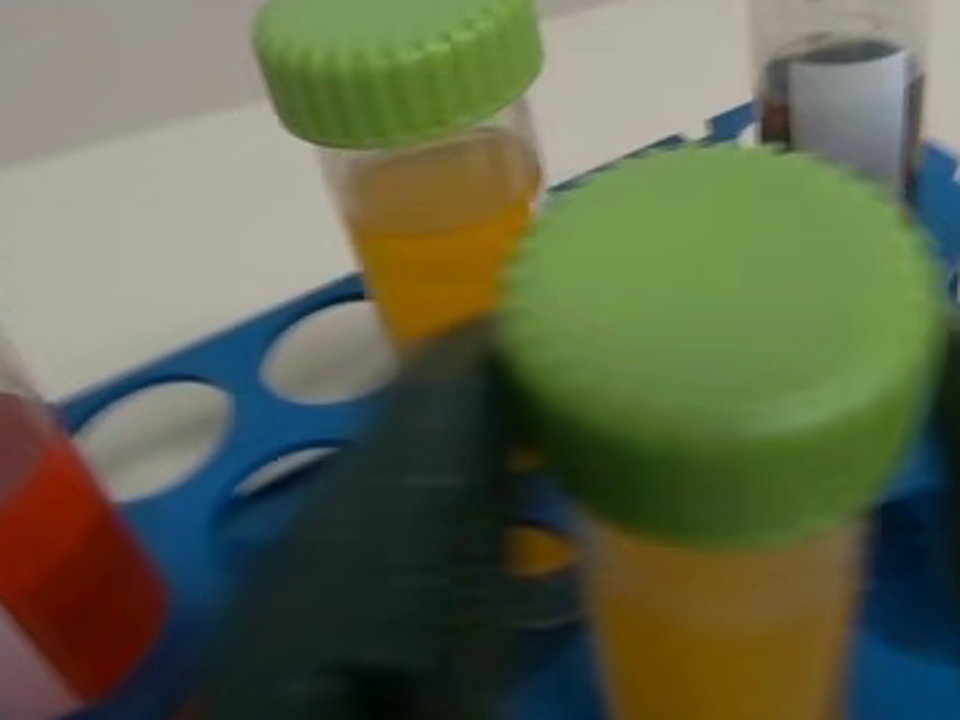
Test: the green cap located at (x=721, y=327) width greater than 1 in? Answer yes or no.
Yes
